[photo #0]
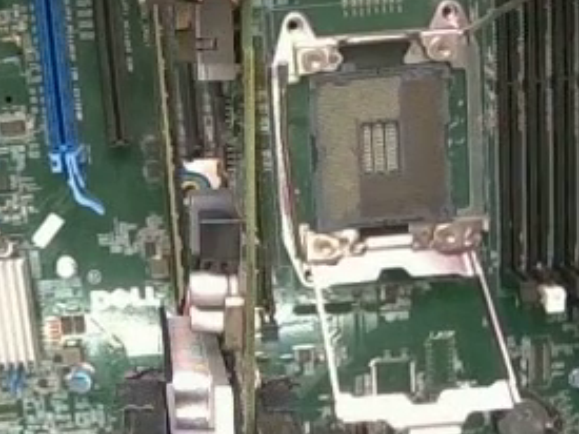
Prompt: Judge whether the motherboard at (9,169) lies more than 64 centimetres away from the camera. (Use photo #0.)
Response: nope

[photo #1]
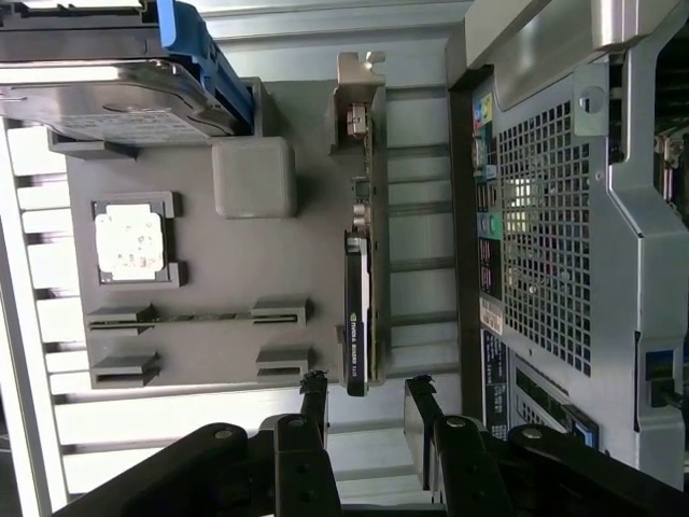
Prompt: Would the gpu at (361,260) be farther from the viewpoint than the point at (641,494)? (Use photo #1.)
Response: yep

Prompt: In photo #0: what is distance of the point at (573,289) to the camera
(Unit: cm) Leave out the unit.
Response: 32.2

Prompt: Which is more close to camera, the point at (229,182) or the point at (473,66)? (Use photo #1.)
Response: point at (229,182)

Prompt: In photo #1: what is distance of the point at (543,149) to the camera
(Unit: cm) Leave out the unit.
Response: 19.1

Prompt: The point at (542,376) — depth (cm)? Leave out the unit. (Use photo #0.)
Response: 34.7

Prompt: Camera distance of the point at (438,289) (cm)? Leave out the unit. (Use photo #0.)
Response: 33.3

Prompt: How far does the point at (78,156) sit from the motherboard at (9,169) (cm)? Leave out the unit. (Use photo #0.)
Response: 2.8

